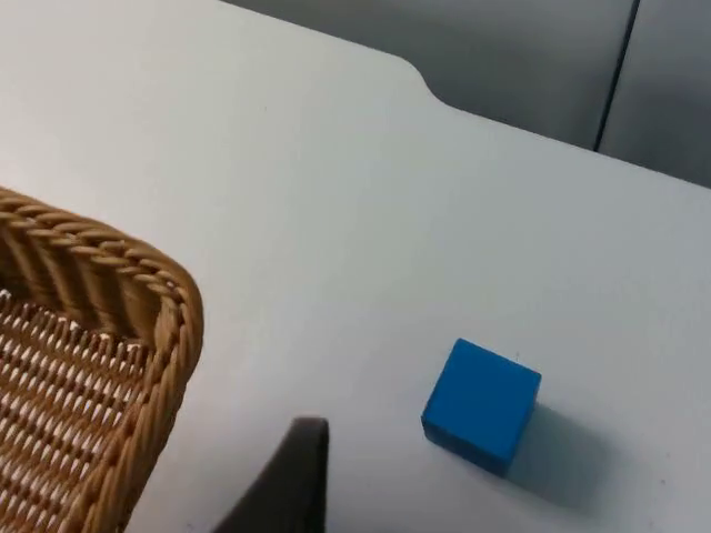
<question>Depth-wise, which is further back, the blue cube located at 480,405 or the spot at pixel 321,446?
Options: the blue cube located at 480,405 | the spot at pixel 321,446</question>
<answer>the blue cube located at 480,405</answer>
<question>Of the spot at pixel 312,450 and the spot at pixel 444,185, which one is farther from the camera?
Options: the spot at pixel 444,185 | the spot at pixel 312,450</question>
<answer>the spot at pixel 444,185</answer>
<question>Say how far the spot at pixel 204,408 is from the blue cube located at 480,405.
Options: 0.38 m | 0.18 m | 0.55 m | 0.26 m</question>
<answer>0.18 m</answer>
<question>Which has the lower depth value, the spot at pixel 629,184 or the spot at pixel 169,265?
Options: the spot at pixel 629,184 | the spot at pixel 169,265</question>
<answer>the spot at pixel 169,265</answer>
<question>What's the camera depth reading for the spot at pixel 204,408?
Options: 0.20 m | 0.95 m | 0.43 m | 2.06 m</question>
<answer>0.43 m</answer>
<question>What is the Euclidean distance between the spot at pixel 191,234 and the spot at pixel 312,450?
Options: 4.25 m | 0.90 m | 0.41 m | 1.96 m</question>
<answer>0.41 m</answer>
